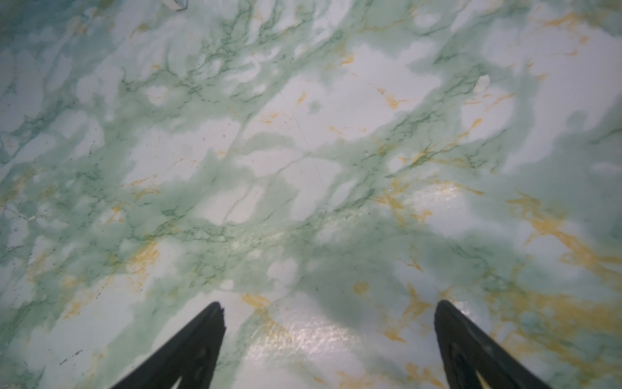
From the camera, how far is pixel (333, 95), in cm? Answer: 14.8 centimetres
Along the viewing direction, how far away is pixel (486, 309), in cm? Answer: 11.7 centimetres
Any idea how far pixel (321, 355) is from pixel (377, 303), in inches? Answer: 1.8 inches
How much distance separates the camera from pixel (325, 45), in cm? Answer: 15.3 centimetres
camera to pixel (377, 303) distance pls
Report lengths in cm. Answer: 13.0 centimetres
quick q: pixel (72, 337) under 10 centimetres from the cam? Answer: no
